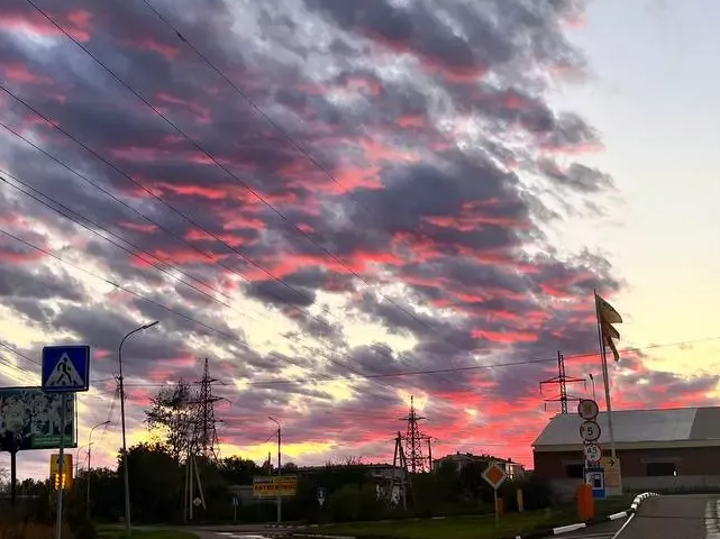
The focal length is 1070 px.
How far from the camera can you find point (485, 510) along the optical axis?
7494 centimetres

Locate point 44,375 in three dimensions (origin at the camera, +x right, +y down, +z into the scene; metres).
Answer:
(-6.41, 2.15, 21.68)

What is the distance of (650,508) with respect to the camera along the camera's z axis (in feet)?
163

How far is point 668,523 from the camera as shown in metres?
41.2

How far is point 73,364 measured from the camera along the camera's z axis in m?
21.7

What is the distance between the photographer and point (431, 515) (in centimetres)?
7413

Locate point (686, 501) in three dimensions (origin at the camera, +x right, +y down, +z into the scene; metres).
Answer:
(16.43, 11.64, 53.90)

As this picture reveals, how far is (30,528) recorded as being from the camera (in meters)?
34.9

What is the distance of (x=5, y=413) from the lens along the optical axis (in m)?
53.6

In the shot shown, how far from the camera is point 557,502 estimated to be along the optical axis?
258ft

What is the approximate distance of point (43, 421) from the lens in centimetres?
2671
